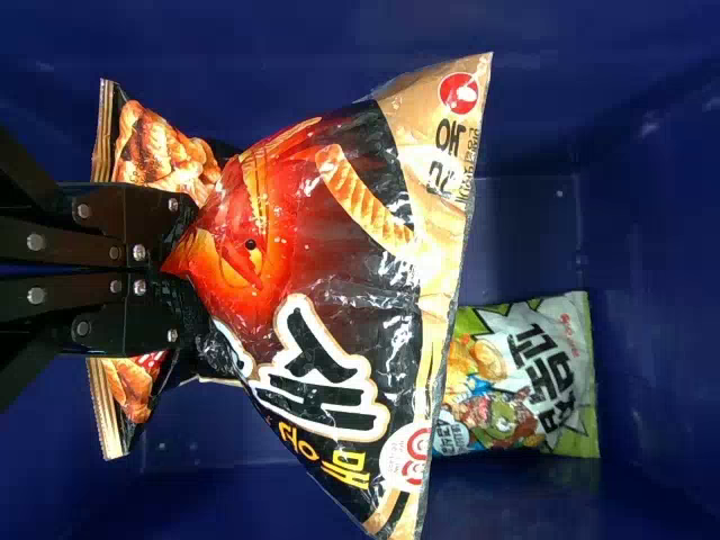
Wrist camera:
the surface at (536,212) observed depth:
32 cm
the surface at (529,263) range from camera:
32 cm
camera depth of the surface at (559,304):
30 cm
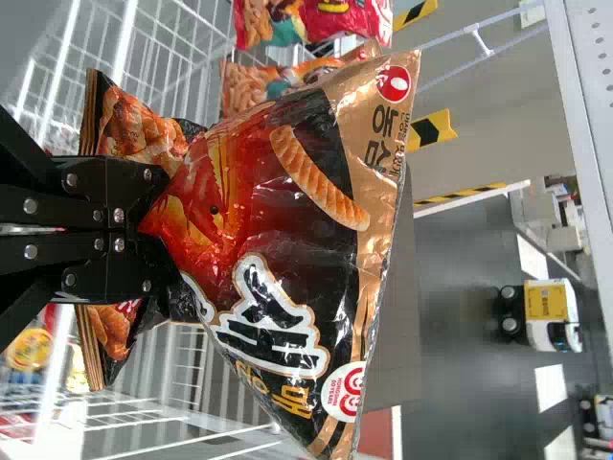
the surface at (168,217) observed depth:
13 cm
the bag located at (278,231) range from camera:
13 cm
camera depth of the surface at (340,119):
13 cm
